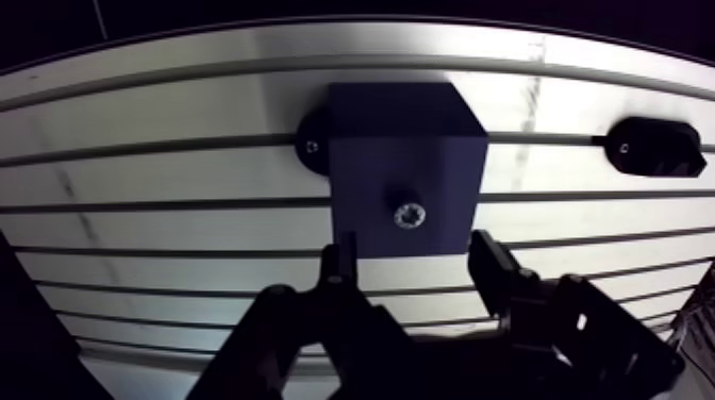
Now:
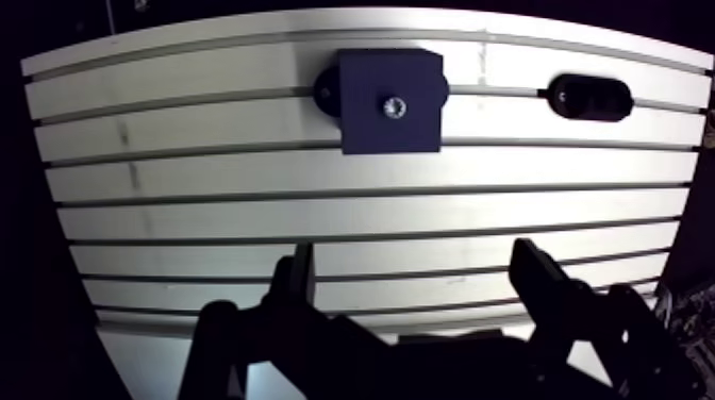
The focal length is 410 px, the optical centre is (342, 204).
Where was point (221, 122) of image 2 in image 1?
[179, 175]
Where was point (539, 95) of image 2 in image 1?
[595, 143]
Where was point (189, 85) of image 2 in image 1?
[133, 130]
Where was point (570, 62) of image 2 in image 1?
[637, 101]
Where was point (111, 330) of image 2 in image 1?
[94, 359]
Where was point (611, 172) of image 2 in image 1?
[654, 222]
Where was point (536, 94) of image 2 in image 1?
[591, 141]
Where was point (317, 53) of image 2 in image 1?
[300, 89]
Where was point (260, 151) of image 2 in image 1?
[231, 207]
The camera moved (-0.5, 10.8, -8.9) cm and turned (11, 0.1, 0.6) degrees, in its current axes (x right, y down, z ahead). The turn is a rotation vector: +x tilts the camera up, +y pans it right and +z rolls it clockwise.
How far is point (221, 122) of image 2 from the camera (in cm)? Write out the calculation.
Match in image 1: (179, 175)
Lens distortion: too large to triangulate
Depth by eye ~ 36.0 cm
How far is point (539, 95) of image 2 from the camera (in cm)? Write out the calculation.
Match in image 1: (595, 143)
Lens distortion: too large to triangulate
Depth by eye ~ 35.6 cm
